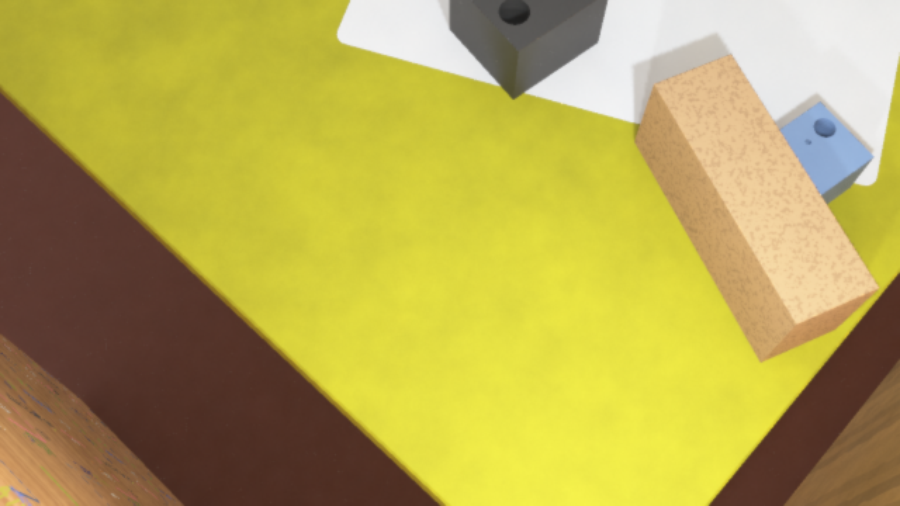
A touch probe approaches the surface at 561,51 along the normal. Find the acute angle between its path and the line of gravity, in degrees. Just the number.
90
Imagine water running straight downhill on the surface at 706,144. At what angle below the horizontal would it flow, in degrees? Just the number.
0
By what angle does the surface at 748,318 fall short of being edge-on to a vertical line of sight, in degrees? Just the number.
0
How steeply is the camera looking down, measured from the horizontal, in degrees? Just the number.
67
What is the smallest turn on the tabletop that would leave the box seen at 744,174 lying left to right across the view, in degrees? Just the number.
66
